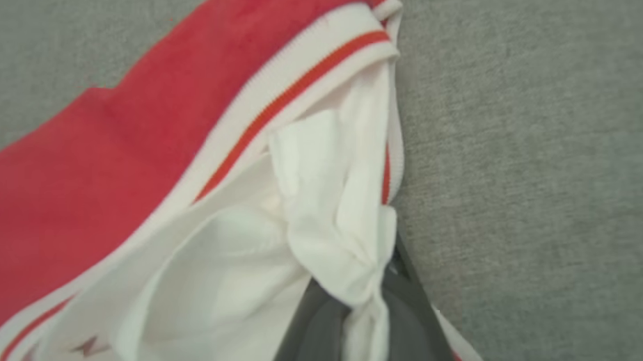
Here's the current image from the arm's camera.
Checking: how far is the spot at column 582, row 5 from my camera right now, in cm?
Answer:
~10.1 cm
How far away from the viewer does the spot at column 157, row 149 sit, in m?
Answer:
~0.126 m
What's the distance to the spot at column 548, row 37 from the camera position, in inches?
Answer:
~4.0 in
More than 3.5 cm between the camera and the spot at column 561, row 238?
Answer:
yes
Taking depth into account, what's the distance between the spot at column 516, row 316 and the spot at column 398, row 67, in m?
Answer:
~0.082 m
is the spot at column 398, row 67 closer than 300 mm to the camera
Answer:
yes
